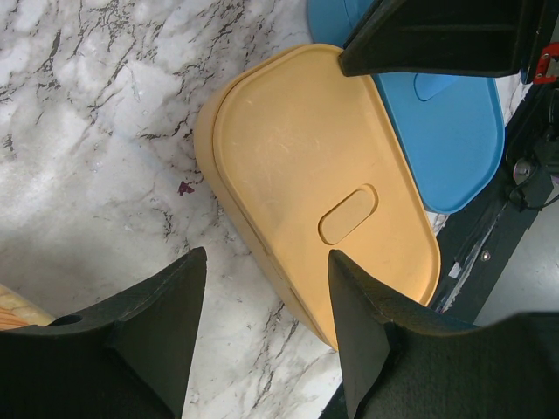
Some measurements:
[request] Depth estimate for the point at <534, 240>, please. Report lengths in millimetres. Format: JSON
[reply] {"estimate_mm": 407}
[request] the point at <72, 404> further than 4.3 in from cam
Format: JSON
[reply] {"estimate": false}
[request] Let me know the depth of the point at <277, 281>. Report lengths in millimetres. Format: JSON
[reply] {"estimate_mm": 206}
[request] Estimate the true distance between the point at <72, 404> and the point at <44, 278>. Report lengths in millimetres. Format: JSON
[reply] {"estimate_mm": 147}
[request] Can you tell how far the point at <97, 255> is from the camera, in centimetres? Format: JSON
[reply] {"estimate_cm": 18.7}
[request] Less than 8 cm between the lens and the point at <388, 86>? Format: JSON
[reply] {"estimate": false}
